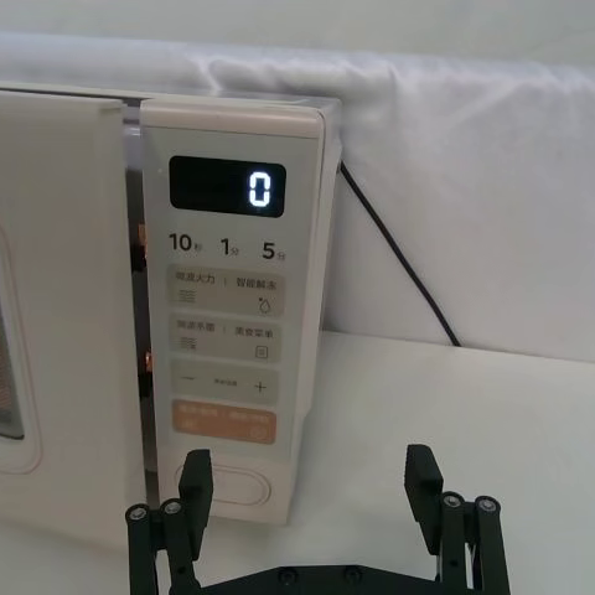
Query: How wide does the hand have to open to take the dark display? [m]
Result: Probably around 0.024 m.
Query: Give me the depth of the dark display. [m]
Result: Close to 0.224 m.
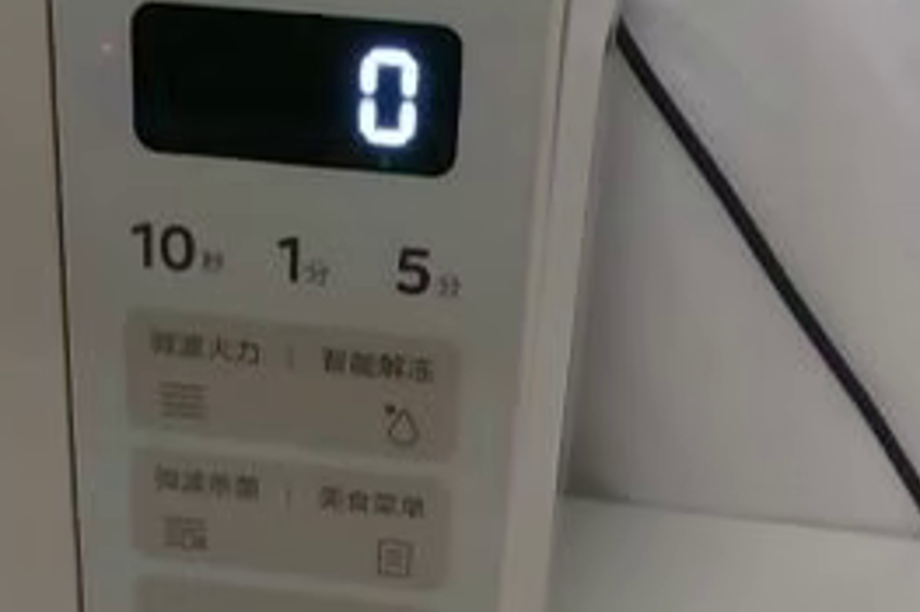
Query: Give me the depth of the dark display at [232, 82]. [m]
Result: Close to 0.223 m.
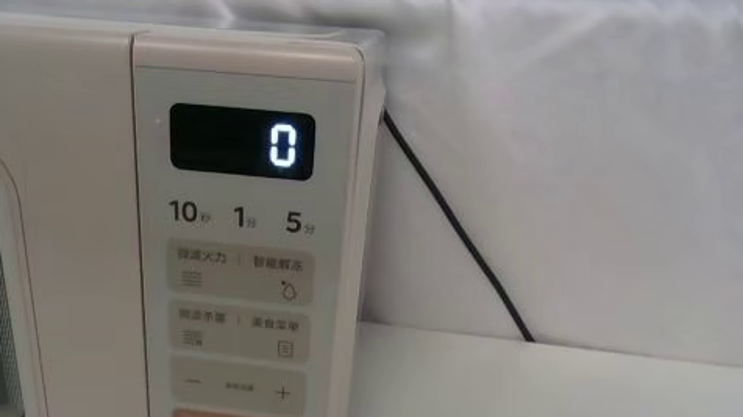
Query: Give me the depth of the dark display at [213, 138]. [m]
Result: Close to 0.225 m.
